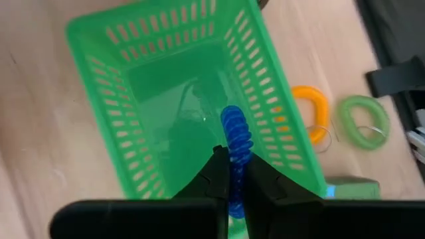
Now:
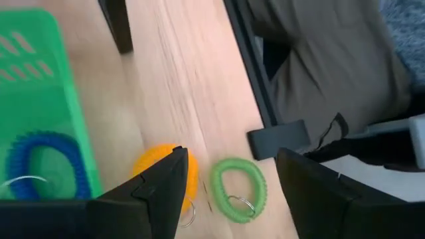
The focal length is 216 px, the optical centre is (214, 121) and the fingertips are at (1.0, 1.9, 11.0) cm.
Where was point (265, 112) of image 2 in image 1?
[380, 54]
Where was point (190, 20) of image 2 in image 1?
out of view
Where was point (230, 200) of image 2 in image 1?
[360, 130]
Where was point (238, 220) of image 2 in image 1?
[367, 147]
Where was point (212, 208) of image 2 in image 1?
[339, 139]
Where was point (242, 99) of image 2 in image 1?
[358, 44]
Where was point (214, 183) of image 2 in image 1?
[343, 116]
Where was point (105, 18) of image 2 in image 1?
out of view
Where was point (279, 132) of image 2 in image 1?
[397, 71]
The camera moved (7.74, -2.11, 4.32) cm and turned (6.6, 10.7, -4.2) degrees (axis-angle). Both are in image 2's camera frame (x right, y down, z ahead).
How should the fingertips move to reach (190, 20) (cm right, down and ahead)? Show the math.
Match in image 1: out of view, so can't triangulate
Depth by eye ≈ 18.9 cm
Right of the camera = (x - centre x) · depth / focal length = (190 - 214) · 18.9 / 216 = -2.1 cm
Down from the camera = (y - centre y) · depth / focal length = (20 - 121) · 18.9 / 216 = -8.8 cm
From the fingertips = (right, down, depth) - fingertips = (-2.1, -8.8, 18.9) - (1.0, 1.9, 11.0) = (-3.1, -10.7, 7.9) cm
Would the fingertips close on that exact spot? no
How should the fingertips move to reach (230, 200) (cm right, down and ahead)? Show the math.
Match in image 1: (360, 130)
Lens distortion: small
Corrected for the turn = (360, 130) rotated by (-6.6, -10.7, 4.2) degrees = (307, 161)
Parallax in x = 307 - 230 = 77 px
Pixels from centre = 307 - 214 = 93 px
Depth = (focal length · move right - pixels from centre · move ahead) / parallax = (216 · 7.74 - 93 · 4.32) / 77 = (1671.84 - 401.76) / 77 = 1270.08 / 77 = 16.5 cm
Right of the camera = (x - centre x) · depth / focal length = (230 - 214) · 16.5 / 216 = 1.2 cm
Down from the camera = (y - centre y) · depth / focal length = (200 - 121) · 16.5 / 216 = 6.0 cm
From the fingertips = (right, down, depth) - fingertips = (1.2, 6.0, 16.5) - (1.0, 1.9, 11.0) = (0.2, 4.1, 5.5) cm
Would the fingertips close on that exact spot? no
